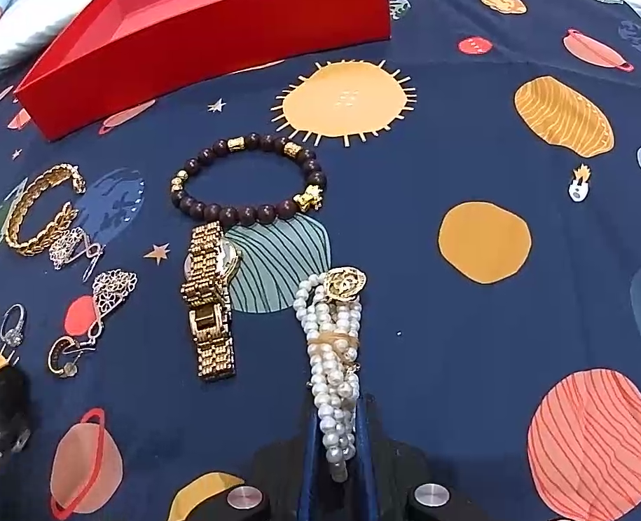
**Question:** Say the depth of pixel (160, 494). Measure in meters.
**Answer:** The camera is 0.120 m from pixel (160, 494).

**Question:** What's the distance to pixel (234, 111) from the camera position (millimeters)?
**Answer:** Roughly 220 mm from the viewpoint.

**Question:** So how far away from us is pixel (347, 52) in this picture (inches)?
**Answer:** Depth: 9.2 in.

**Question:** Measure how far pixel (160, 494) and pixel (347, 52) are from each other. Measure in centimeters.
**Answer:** Best guess: 23.7 cm.

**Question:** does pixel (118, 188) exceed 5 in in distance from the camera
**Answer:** yes

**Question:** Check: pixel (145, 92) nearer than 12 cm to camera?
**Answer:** no

